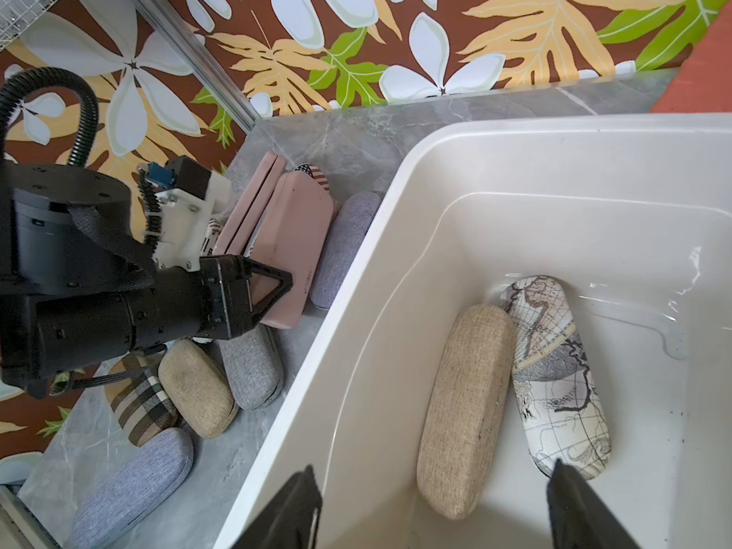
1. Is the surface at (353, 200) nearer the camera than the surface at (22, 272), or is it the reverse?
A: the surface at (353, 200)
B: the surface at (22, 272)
B
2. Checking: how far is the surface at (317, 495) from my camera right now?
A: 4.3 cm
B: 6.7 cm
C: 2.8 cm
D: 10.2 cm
D
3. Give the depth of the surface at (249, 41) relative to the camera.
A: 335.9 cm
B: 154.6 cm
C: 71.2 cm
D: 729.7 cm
C
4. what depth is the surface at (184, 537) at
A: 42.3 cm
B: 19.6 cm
A
